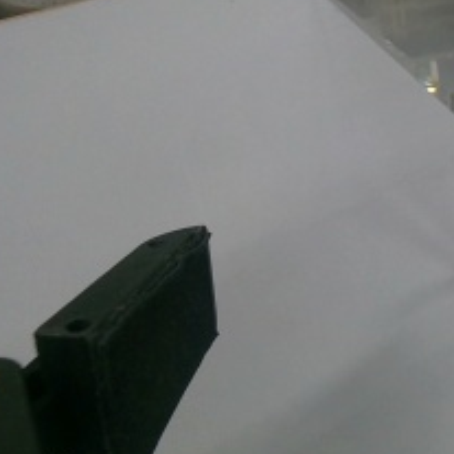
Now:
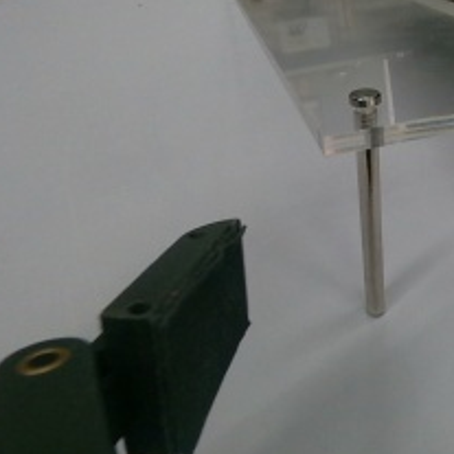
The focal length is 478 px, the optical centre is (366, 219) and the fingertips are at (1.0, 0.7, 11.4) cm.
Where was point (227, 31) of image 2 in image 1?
[317, 24]
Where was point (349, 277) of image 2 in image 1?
[453, 244]
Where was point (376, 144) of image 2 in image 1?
out of view
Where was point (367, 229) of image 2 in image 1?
out of view
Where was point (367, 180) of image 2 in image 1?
out of view
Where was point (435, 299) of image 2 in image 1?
out of view
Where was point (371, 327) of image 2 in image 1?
out of view
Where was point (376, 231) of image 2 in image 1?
out of view
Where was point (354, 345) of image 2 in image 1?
[453, 308]
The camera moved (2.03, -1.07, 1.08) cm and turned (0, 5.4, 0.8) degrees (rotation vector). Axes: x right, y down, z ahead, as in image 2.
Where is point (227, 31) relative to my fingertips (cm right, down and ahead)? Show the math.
Match in image 1: (317, 24)
Lens distortion: small
Without the rotation = (317, 24) rotated by (0, -5.4, -0.8) degrees = (268, 22)
Shift in x = 268 - 227 = 41 px
Pixels from centre = 268 - 366 = -98 px
Depth = (focal length · move right - pixels from centre · move ahead) / shift = (478 · 2.03 - (-98) · 1.08) / 41 = (970.34 - (-105.84)) / 41 = 1076.18 / 41 = 26.2 cm
Right of the camera = (x - centre x) · depth / focal length = (227 - 366) · 26.2 / 478 = -7.6 cm
Down from the camera = (y - centre y) · depth / focal length = (31 - 219) · 26.2 / 478 = -10.3 cm
Offset = (right, down, depth) - fingertips = (-7.6, -10.3, 26.2) - (1.0, 0.7, 11.4) = (-8.6, -11.0, 14.8) cm
If I closed now, would that point be between the fingertips? no
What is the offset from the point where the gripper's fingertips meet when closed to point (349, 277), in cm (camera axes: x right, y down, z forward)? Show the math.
Match in image 1: (453, 244)
Lens distortion: small
Without the rotation = (453, 244) rotated by (0, -5.4, -0.8) degrees = (407, 243)
Shift in x = 407 - 349 = 58 px
Pixels from centre = 407 - 366 = 41 px
Depth = (focal length · move right - pixels from centre · move ahead) / shift = (478 · 2.03 - 41 · 1.08) / 58 = (970.34 - 44.28) / 58 = 926.06 / 58 = 16.0 cm
Right of the camera = (x - centre x) · depth / focal length = (349 - 366) · 16.0 / 478 = -0.6 cm
Down from the camera = (y - centre y) · depth / focal length = (277 - 219) · 16.0 / 478 = 1.9 cm
Offset = (right, down, depth) - fingertips = (-0.6, 1.9, 16.0) - (1.0, 0.7, 11.4) = (-1.6, 1.2, 4.6) cm
If I closed now, would that point be between the fingertips? no
